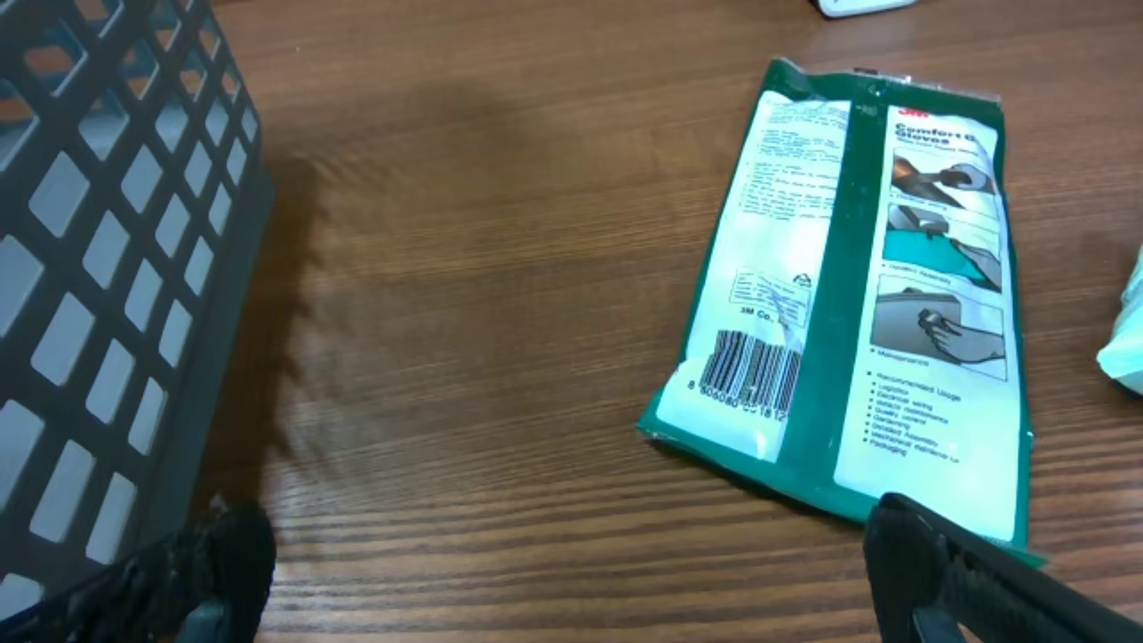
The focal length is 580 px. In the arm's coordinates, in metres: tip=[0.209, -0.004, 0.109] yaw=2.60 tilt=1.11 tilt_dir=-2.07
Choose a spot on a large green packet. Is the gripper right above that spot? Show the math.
Large green packet: at (843, 392)
Going straight down, the gripper lands: below the image
Offset right in the image ≈ 0.097 m
Offset up in the image ≈ 0.085 m
Image right, in the arm's axes = (cos(yaw), sin(yaw)) = (cos(2.60), sin(2.60)) = (-0.857, 0.516)
Image up, in the arm's axes = (-sin(yaw), cos(yaw)) = (-0.516, -0.857)
Move = offset right * image right + offset up * image up = 0.097 * (-0.857, 0.516) + 0.085 * (-0.516, -0.857) = (-0.127, -0.023) m
Target = tip + move = (0.209, -0.004) + (-0.127, -0.023) = (0.082, -0.027) m
Distance to move = sqrt((-0.127)^2 + (-0.023)^2) = 0.129 m
Lined up (within 0.02 m)? 0.129 >= 0.02, so no
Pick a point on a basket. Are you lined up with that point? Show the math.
Basket: at (136, 193)
Going straight down, the gripper lands: below the image
Offset right in the image ≈ -0.161 m
Offset up in the image ≈ 0.131 m
Image right, in the arm's axes = (cos(yaw), sin(yaw)) = (cos(2.60), sin(2.60)) = (-0.857, 0.516)
Image up, in the arm's axes = (-sin(yaw), cos(yaw)) = (-0.516, -0.857)
Move = offset right * image right + offset up * image up = -0.161 * (-0.857, 0.516) + 0.131 * (-0.516, -0.857) = (0.070, -0.195) m
Target = tip + move = (0.209, -0.004) + (0.070, -0.195) = (0.279, -0.199) m
Distance to move = sqrt(0.070^2 + (-0.195)^2) = 0.207 m
Lined up (within 0.02 m)? 0.207 >= 0.02, so no
